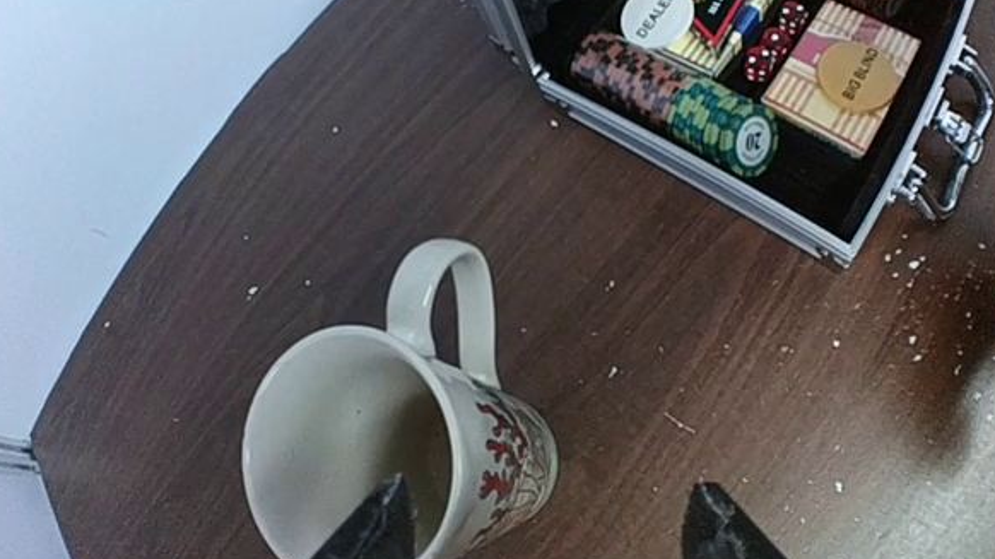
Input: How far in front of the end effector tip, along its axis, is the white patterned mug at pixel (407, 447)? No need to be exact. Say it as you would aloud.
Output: one hundred thirty-five millimetres
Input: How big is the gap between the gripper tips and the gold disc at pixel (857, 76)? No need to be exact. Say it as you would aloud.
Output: two hundred eighty-five millimetres
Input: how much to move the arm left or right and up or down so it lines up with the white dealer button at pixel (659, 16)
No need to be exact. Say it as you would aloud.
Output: right: sixty-seven millimetres, up: sixty-one millimetres
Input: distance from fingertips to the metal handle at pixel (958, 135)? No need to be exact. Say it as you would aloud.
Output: two hundred ninety-three millimetres
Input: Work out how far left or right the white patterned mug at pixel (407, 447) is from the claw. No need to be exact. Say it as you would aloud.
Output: left: seventy millimetres
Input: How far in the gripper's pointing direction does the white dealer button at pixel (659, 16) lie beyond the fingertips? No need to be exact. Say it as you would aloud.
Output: two hundred eighty-five millimetres
